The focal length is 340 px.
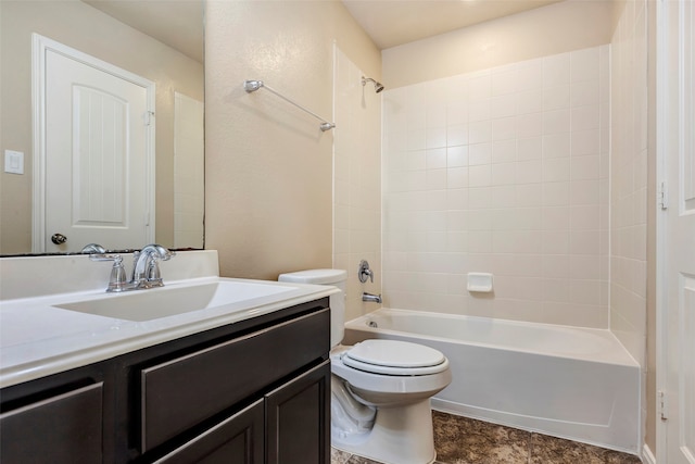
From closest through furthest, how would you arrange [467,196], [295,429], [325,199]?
[295,429]
[325,199]
[467,196]

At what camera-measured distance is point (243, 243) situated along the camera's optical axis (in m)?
1.43

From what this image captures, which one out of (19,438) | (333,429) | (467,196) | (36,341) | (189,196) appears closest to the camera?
(19,438)

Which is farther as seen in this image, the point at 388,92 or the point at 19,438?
the point at 388,92

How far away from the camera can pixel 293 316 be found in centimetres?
85

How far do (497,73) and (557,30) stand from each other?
0.41 metres

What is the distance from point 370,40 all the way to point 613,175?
1911mm

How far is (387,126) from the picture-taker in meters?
2.75

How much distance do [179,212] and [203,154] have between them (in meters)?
0.24

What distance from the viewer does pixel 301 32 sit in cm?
180

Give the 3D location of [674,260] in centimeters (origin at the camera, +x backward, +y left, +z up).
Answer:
(-117, -113, -10)

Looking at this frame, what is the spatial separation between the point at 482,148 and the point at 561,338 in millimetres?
1350

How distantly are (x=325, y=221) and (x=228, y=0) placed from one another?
3.73 ft

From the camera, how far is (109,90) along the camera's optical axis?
0.97 metres

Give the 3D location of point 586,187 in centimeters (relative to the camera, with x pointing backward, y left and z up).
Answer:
(-213, -152, 28)

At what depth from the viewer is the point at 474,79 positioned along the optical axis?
8.03 feet

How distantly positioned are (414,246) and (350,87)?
1.25 m

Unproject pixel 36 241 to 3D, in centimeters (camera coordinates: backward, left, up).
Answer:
(-82, 76, -2)

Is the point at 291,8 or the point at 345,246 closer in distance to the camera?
the point at 291,8

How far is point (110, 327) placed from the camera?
54 cm

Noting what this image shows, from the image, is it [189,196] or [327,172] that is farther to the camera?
[327,172]

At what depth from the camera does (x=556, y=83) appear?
2.21m

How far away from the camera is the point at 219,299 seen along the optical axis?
1084 millimetres
